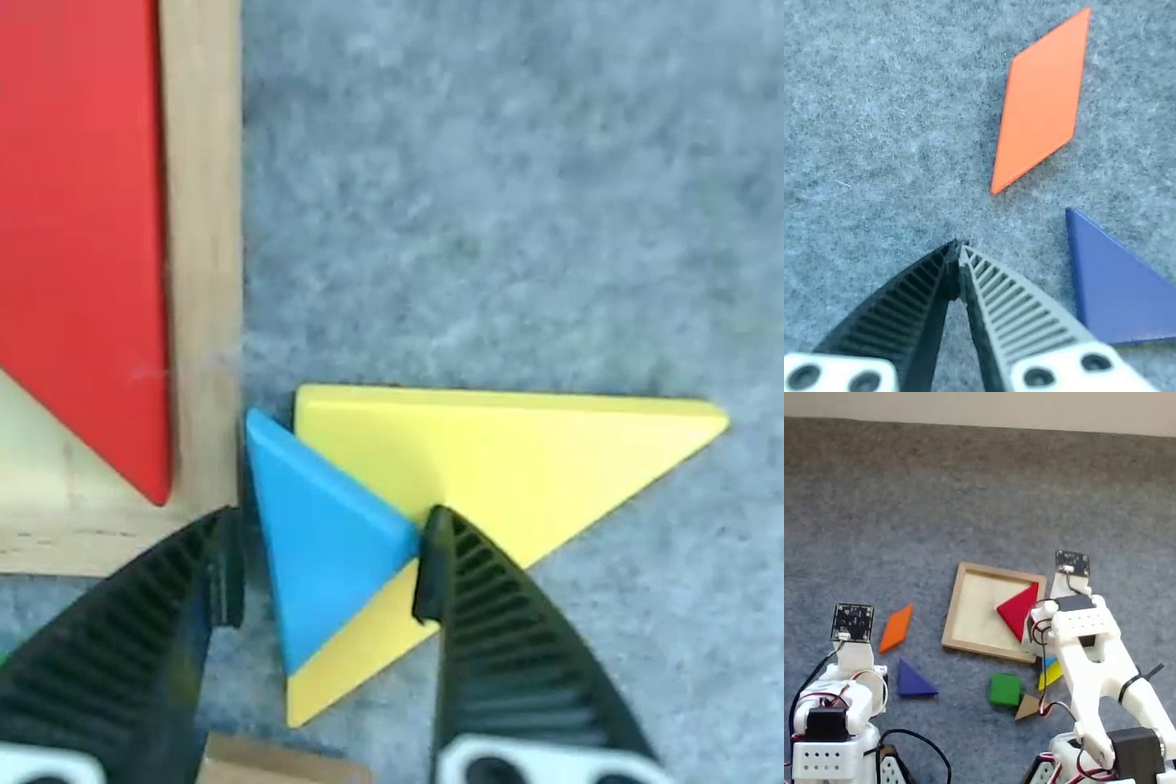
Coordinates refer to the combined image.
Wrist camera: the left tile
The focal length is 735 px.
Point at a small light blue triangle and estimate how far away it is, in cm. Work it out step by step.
Position in the image: (322, 531)
Opposite edges: (265, 543), (406, 517)
Apparent size = sqrt((406 - 265)^2 + (543 - 517)^2) = 143 px
Actual size ≈ 2.3 cm
Distance from the camera = focal length * actual size / apparent size = 735 * 2.3 / 143 = 11.8 cm
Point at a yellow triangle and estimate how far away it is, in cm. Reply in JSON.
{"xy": [518, 450], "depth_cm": 11.4}
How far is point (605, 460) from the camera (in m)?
0.114
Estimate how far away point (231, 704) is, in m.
0.149
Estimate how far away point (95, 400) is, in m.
0.117
